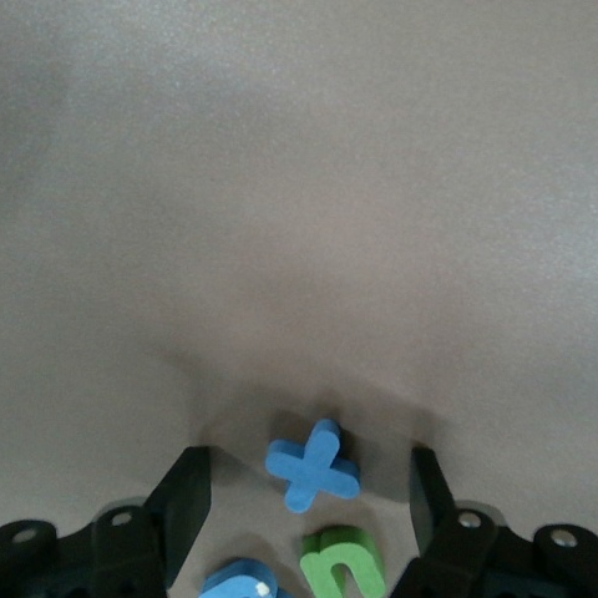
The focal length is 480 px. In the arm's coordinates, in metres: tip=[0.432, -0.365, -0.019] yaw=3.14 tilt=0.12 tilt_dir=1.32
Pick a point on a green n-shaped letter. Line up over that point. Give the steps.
Green n-shaped letter: at (333, 547)
Going straight down, the gripper lands at: (308, 486)
Gap right in the picture ≈ 0.009 m
Gap up in the picture ≈ -0.012 m
Picture right, in the arm's axes = (cos(yaw), sin(yaw)) = (cos(3.14), sin(3.14)) = (-1.000, 0.002)
Picture up, in the arm's axes = (-sin(yaw), cos(yaw)) = (-0.002, -1.000)
Move = gap right * picture right + gap up * picture up = 0.009 * (-1.000, 0.002) + (-0.012) * (-0.002, -1.000) = (-0.009, 0.012) m
Goal = tip + move = (0.432, -0.365) + (-0.009, 0.012) = (0.423, -0.353) m
Length of the move = sqrt((-0.009)^2 + 0.012^2) = 0.015 m
Lined up to begin with (within 0.02 m)? 0.015 < 0.02, so yes
